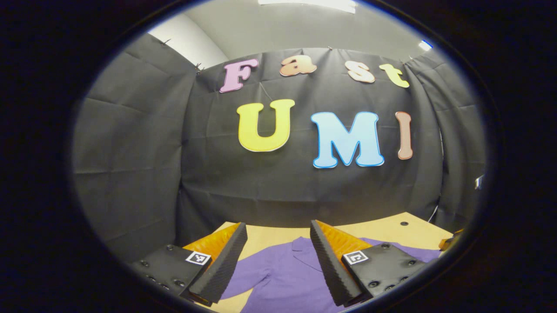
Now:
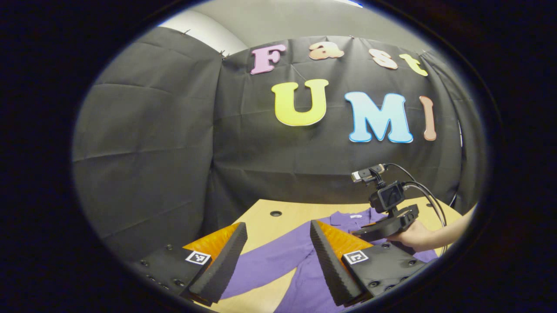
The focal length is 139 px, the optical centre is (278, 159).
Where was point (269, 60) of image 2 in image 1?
[239, 77]
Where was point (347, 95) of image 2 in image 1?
[314, 117]
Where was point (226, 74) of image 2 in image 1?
[197, 90]
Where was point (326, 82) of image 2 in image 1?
[292, 103]
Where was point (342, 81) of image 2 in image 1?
[310, 100]
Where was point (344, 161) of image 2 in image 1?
[307, 188]
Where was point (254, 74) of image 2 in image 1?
[223, 93]
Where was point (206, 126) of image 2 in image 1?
[175, 146]
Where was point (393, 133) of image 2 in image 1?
[361, 157]
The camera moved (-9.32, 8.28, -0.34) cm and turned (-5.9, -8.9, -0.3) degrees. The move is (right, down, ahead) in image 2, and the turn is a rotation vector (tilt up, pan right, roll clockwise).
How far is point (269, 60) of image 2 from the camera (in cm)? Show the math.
Match in image 1: (239, 77)
Lens distortion: too large to triangulate
Depth: about 86.1 cm
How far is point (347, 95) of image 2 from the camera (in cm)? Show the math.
Match in image 1: (314, 117)
Lens distortion: too large to triangulate
Depth: about 63.7 cm
